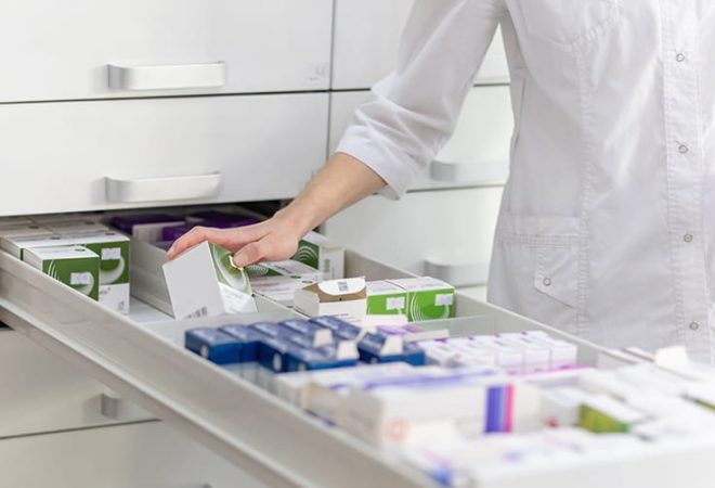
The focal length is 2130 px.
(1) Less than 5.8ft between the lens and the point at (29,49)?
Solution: no
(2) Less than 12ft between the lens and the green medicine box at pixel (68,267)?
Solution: yes
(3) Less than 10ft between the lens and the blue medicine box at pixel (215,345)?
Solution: yes
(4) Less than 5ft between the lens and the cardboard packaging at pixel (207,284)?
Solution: no
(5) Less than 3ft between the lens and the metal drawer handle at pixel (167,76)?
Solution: no
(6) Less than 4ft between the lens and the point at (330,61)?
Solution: no
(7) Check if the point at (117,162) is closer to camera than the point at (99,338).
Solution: no
